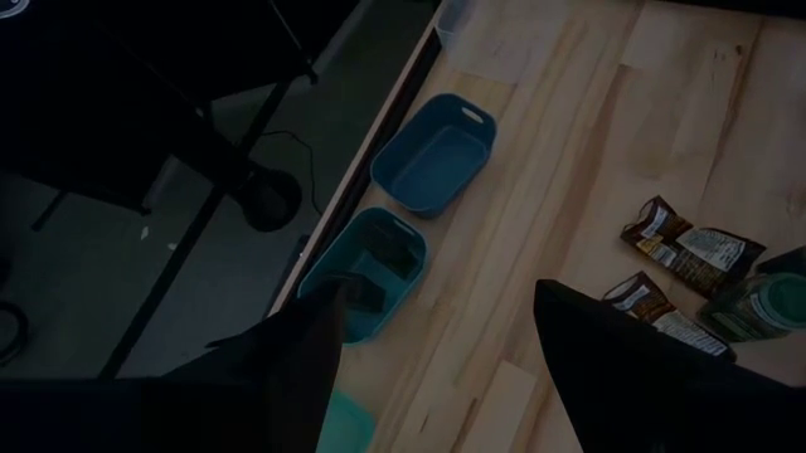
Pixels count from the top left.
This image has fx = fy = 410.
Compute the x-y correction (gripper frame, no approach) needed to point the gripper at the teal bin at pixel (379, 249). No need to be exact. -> Left by 4 centimetres, then down by 13 centimetres.
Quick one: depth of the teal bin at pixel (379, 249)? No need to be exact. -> 48 centimetres.
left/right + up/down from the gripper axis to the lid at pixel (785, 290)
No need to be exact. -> Right by 29 centimetres, then down by 10 centimetres.
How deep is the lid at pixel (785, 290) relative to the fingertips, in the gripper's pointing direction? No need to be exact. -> 19 centimetres.
